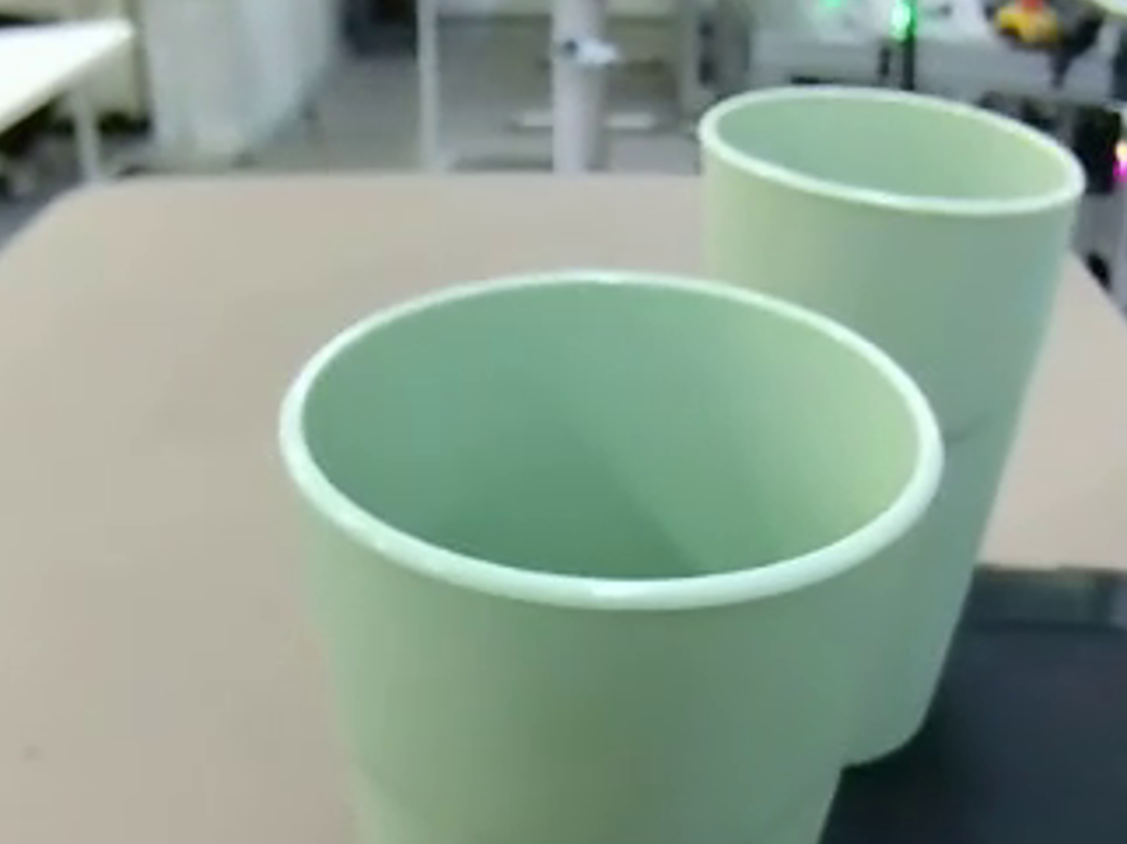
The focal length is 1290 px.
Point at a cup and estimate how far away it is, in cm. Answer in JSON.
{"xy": [607, 502], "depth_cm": 22.1}
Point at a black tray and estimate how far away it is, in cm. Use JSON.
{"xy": [1121, 828], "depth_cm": 29.6}
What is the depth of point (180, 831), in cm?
32.5
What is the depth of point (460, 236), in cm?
66.6
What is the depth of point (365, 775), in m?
0.181
